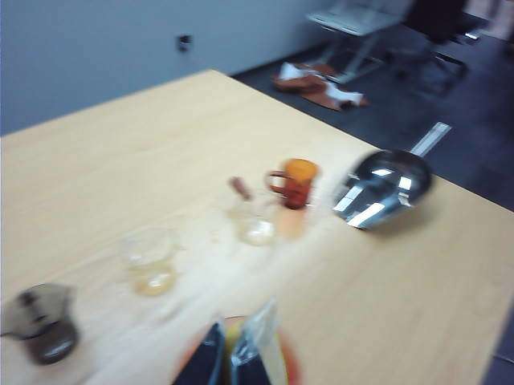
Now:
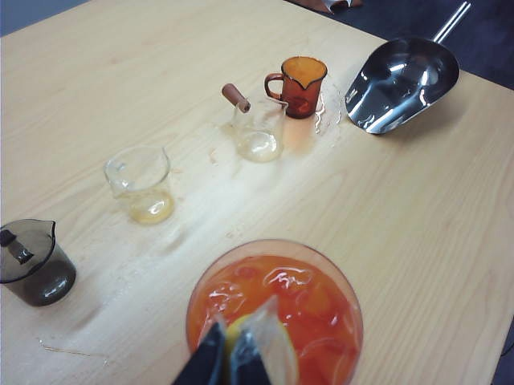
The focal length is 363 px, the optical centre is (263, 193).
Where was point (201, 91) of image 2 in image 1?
[210, 179]
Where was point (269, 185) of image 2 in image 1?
[261, 267]
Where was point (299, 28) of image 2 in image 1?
[299, 131]
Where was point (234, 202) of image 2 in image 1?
[228, 281]
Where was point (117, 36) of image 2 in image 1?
[144, 128]
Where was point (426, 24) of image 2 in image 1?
[423, 126]
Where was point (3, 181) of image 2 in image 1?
[28, 247]
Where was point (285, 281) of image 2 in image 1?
hidden
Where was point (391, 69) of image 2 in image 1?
[375, 172]
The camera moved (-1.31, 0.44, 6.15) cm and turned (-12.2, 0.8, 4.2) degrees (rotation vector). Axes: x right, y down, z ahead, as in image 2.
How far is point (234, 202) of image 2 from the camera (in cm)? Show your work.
Same point in image 1: (228, 281)
Lens distortion: small
Corrected for the turn = (228, 281) rotated by (12.2, -0.8, -4.2) degrees = (228, 205)
Disparity in x = 228 - 234 = -6 px, too small to triangulate
Estimated depth ≈ 40.8 cm
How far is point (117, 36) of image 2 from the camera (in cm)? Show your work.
Same point in image 1: (144, 128)
Lens distortion: small
Corrected for the turn = (144, 128) rotated by (12.2, -0.8, -4.2) degrees = (123, 53)
Disparity in y = 53 - 36 = 17 px
Pixels from centre = 53 - 193 = -140 px
Depth = (focal length × move down - pixels from centre × move ahead) / disparity = (363 × 0.44 - (-140) × 6.15) / 17 = (159.72 - (-861)) / 17 = 1020.72 / 17 = 60.0 cm
